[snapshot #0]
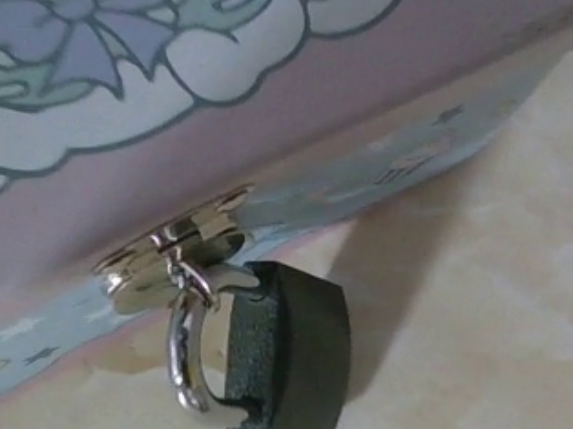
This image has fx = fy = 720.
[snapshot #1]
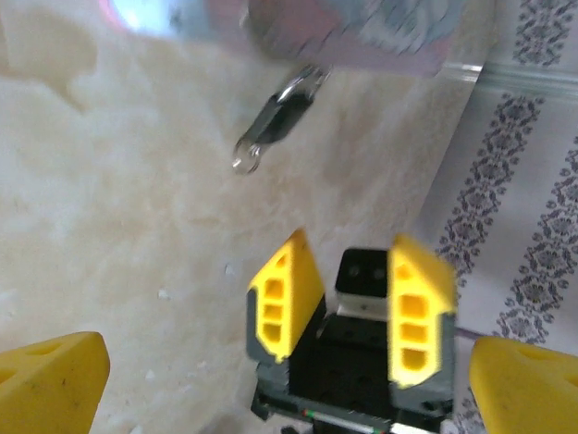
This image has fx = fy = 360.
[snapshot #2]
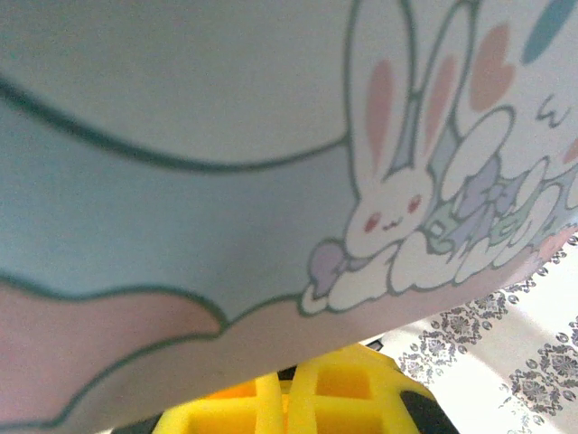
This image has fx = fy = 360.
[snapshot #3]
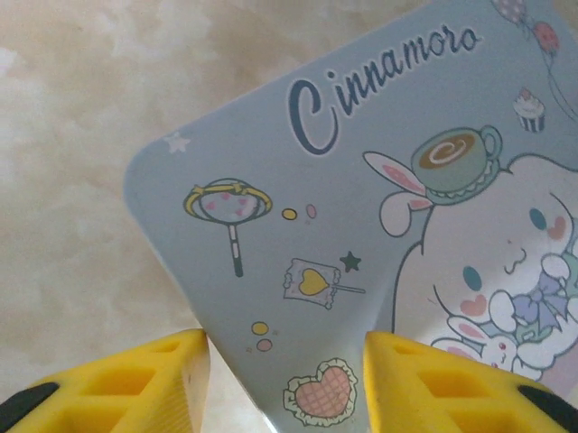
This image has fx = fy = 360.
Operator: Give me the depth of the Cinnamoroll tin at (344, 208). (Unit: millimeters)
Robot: approx. 101 mm
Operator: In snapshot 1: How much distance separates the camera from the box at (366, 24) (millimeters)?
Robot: approx. 132 mm
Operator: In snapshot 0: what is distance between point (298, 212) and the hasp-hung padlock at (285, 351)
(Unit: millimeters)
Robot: approx. 25 mm
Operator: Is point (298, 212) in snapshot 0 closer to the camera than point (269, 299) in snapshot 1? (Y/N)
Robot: Y
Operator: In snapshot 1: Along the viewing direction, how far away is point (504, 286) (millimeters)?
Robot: approx. 603 mm
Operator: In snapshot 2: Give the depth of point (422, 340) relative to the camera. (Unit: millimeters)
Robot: approx. 625 mm
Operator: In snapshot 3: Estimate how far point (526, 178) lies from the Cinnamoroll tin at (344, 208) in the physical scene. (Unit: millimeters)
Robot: approx. 67 mm
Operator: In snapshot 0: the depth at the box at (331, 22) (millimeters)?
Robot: approx. 93 mm
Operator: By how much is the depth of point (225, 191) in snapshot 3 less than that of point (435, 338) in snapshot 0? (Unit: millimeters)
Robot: 62 mm
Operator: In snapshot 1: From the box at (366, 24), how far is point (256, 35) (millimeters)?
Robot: approx. 59 mm
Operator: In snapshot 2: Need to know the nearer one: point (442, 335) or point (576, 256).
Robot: point (576, 256)
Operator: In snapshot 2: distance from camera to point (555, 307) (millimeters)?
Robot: approx. 515 mm
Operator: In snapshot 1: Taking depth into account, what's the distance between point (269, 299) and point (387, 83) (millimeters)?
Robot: approx. 251 mm
